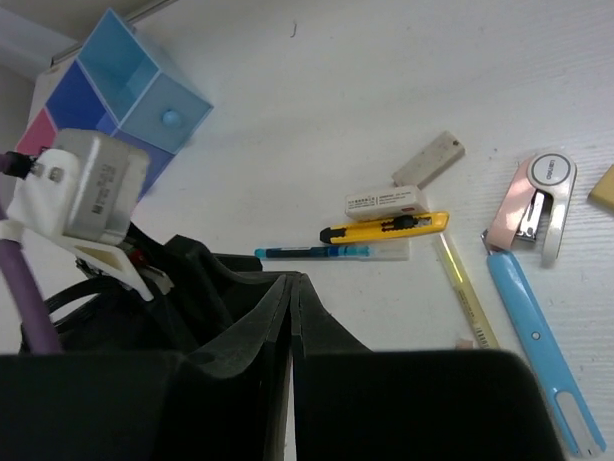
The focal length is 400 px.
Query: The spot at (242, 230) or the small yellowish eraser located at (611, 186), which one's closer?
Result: The small yellowish eraser located at (611, 186)
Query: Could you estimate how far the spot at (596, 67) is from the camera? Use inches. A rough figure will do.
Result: 10 in
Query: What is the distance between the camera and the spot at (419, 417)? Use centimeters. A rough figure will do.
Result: 3 cm
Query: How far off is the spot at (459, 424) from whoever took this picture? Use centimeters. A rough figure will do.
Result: 3 cm
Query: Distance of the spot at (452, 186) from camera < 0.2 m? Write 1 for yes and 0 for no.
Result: 0
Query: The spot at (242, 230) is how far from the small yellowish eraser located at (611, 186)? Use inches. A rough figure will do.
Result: 11 in
